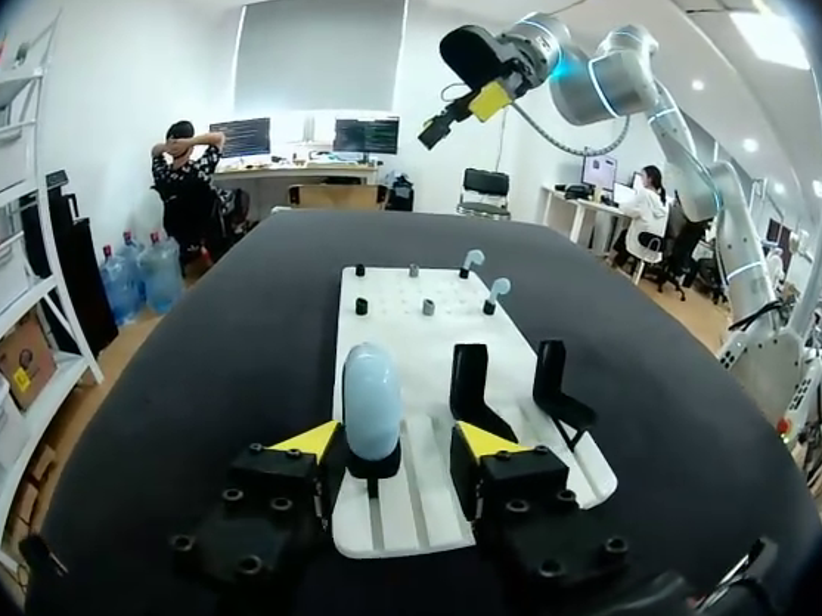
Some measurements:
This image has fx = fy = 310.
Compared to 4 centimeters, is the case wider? No
